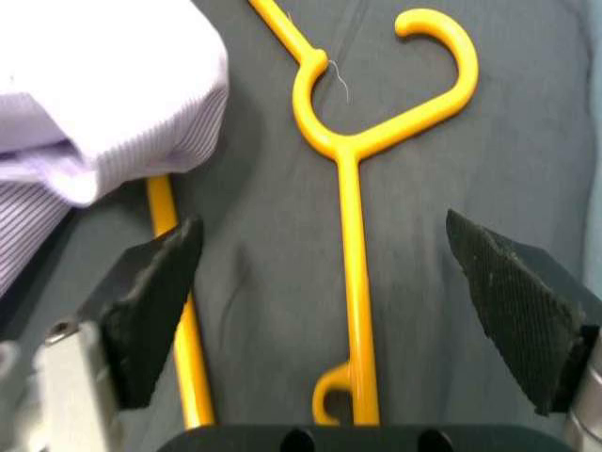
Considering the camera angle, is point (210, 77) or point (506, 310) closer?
point (506, 310)

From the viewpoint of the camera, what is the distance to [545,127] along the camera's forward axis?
180mm

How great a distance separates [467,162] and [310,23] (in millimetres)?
117

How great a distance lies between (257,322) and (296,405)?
0.035m

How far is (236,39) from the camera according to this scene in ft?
0.634

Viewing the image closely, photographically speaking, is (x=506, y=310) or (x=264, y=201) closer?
(x=506, y=310)

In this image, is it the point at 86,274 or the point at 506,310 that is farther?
the point at 86,274

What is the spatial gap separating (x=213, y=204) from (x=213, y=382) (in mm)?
69

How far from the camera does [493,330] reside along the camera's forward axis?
95 millimetres

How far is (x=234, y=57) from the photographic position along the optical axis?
19.0 centimetres

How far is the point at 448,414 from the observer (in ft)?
0.485

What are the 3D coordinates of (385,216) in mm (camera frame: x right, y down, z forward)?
(49, -5, 169)

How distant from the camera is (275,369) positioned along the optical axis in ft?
0.489

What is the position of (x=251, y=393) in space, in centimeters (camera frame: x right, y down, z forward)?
(-2.2, 6.0, 14.6)

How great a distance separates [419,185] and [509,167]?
0.180 ft

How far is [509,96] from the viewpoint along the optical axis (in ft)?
0.607

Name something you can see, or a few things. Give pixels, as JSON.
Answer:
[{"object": "hanger", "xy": [353, 170]}]

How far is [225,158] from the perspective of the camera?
175mm
